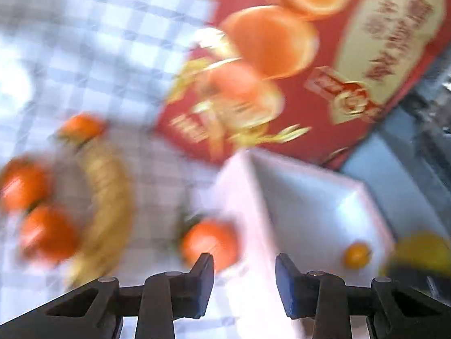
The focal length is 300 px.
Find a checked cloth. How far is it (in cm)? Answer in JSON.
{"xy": [39, 40], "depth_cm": 23.1}
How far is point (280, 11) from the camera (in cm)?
24.7
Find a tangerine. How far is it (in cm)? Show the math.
Pixel: (210, 244)
Edges: (183, 237), (240, 251)
Size in pixels = √((240 − 183)² + (251 − 237)²) = 59 px
Real size ≈ 5.0 cm
Depth = focal length × real size ÷ size in pixels = 300 × 5.0 ÷ 59 = 25.4 cm
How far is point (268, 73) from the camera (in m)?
0.286
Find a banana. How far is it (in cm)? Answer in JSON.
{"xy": [108, 203], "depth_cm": 22.2}
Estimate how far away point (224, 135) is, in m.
0.331
